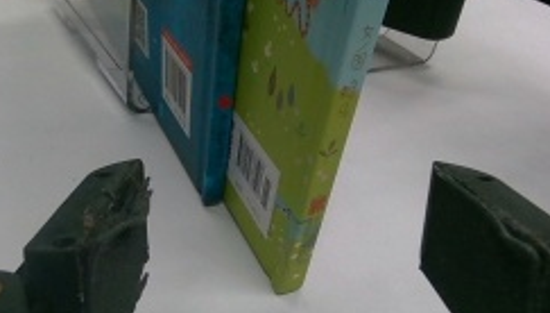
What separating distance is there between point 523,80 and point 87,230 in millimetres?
427

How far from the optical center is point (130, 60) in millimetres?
255

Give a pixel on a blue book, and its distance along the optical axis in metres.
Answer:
(195,44), 0.192 metres

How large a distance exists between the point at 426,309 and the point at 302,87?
112 mm

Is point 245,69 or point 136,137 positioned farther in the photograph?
point 136,137

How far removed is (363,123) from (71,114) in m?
0.176

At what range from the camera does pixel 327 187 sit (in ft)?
0.521

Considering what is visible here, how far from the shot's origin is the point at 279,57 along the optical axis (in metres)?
0.155

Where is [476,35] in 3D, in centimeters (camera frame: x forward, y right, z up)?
(49.3, 19.4, 11.7)

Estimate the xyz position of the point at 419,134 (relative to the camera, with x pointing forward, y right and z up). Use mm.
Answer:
(320, 91, 13)

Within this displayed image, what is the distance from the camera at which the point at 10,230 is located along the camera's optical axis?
0.615ft

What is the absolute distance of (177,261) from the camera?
0.194 m

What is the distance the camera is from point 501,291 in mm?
80

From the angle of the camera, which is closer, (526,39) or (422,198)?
(422,198)

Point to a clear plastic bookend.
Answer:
(89,23)

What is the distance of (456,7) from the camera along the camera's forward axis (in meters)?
0.340

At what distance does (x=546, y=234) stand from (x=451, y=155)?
23.9 cm

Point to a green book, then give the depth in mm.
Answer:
[302, 112], 149 mm

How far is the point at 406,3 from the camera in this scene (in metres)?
0.349

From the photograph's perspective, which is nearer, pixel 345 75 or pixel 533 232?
pixel 533 232
